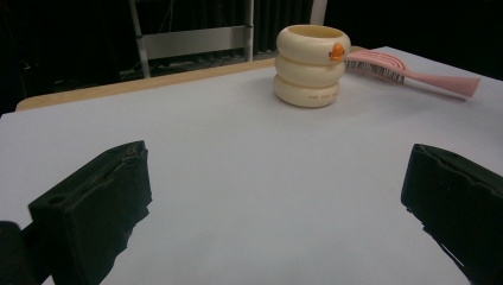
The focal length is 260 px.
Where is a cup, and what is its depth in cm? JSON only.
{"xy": [313, 45], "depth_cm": 33.0}
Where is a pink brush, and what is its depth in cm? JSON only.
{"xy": [369, 62], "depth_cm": 48.4}
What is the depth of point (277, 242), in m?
0.202
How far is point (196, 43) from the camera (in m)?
1.714
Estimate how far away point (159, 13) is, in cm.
175.0
